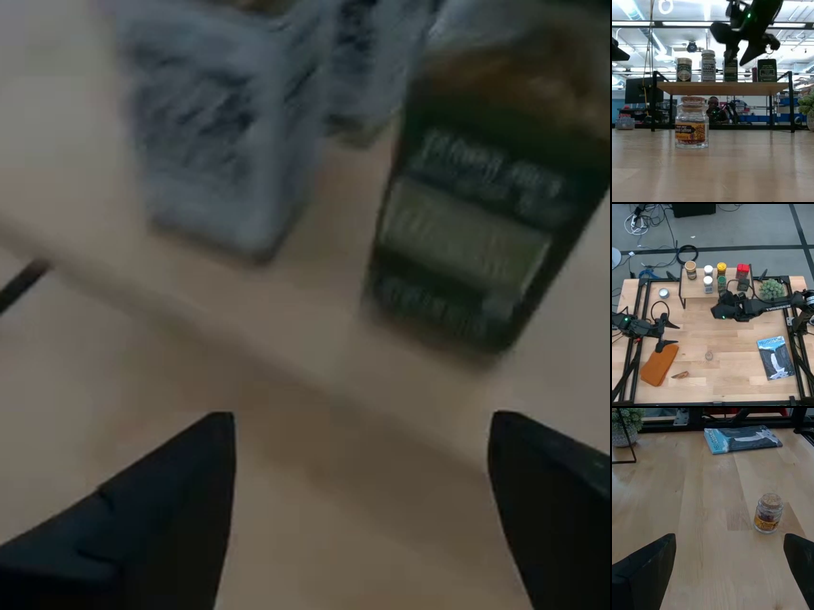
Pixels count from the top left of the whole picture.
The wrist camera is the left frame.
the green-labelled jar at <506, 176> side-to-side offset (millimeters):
right 27
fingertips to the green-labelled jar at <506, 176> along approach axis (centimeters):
2
